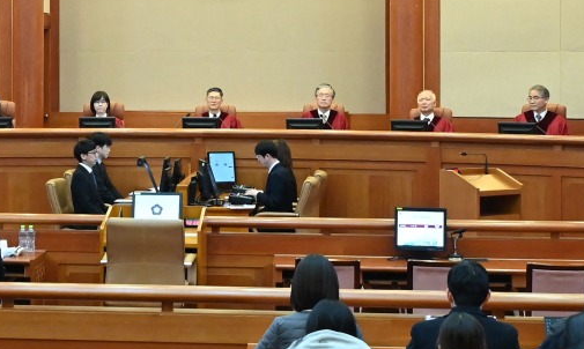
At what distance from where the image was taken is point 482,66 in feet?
46.9

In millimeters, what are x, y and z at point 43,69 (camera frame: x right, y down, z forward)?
(-2702, -1138, 14508)

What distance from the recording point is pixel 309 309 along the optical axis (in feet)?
16.5

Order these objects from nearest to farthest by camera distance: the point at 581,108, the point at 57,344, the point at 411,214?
the point at 57,344
the point at 411,214
the point at 581,108

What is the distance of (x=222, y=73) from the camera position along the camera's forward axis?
51.6 ft

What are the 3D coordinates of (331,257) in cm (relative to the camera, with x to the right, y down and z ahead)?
(24, 51, 831)

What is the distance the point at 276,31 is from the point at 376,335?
10.1m

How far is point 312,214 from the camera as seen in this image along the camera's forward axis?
36.2 feet

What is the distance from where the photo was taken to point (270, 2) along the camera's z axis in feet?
51.5

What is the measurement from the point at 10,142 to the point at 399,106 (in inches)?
171

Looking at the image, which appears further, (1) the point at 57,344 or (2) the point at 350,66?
(2) the point at 350,66

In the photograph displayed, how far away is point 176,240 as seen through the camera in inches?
323

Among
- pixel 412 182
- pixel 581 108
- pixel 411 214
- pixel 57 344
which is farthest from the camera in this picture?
pixel 581 108

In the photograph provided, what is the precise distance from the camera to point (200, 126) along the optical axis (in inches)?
479

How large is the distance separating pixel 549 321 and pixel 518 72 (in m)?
9.16

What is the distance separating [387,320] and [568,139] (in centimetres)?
605

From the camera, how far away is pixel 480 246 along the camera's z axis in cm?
856

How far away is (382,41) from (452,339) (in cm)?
1144

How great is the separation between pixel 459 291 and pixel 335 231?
11.6 ft

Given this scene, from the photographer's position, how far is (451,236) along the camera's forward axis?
841cm

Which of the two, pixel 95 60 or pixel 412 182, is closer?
pixel 412 182

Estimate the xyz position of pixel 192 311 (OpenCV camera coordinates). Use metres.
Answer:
(-0.43, 0.59, 5.76)

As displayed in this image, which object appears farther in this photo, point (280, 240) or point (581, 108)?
point (581, 108)
